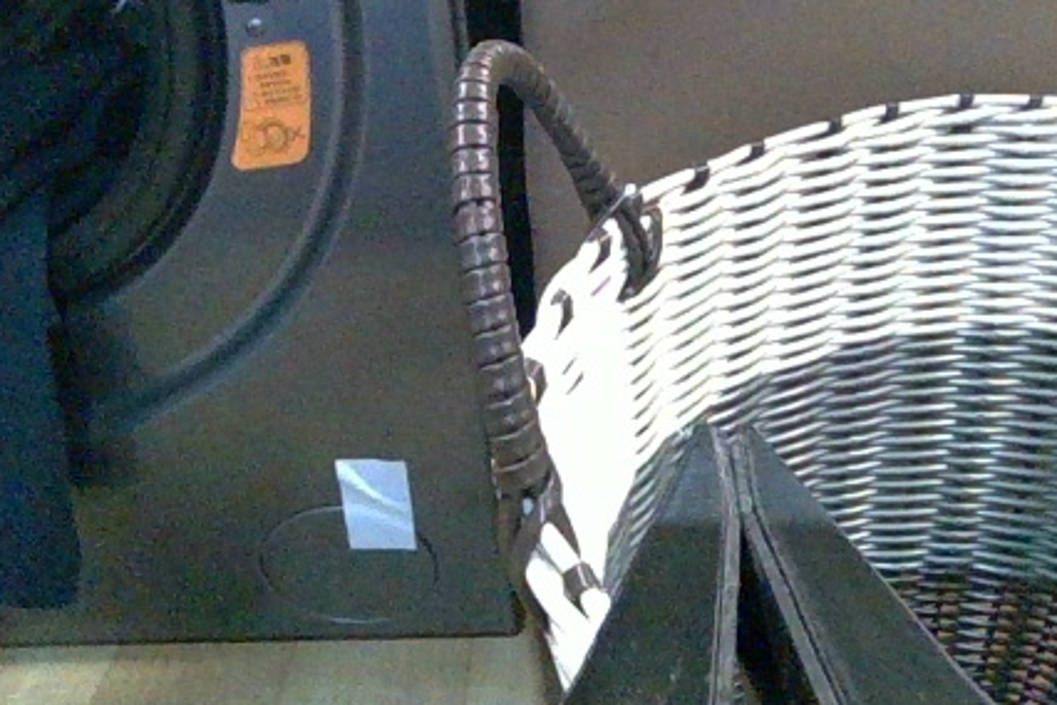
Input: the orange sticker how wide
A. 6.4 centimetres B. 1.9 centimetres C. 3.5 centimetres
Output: C
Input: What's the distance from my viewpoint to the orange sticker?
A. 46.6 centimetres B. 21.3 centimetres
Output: A
